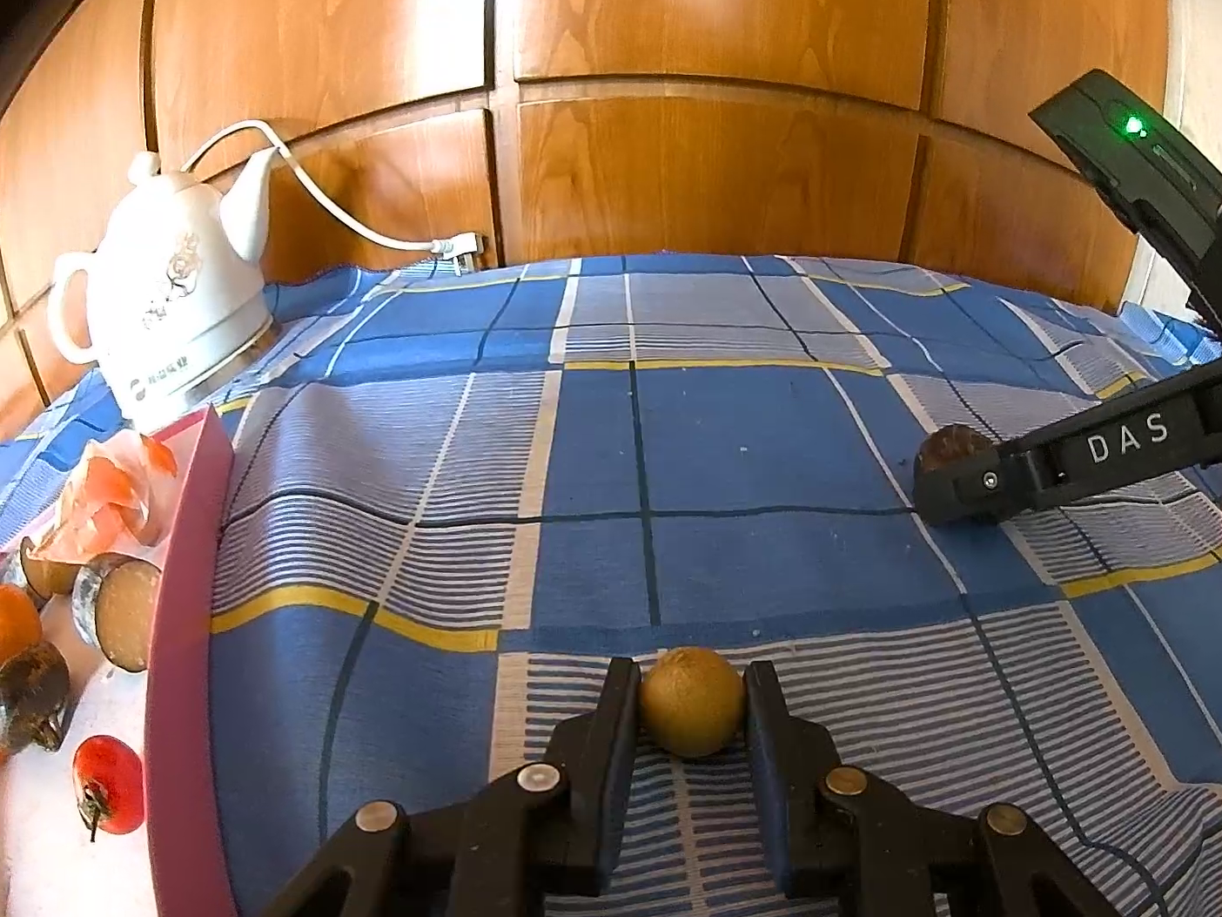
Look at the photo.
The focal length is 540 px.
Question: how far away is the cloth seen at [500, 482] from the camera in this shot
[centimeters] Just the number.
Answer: 18.0

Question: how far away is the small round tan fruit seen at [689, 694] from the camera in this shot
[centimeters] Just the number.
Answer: 10.5

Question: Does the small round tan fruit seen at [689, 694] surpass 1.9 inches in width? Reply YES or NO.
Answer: NO.

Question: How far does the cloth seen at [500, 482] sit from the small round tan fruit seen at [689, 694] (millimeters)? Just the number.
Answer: 112

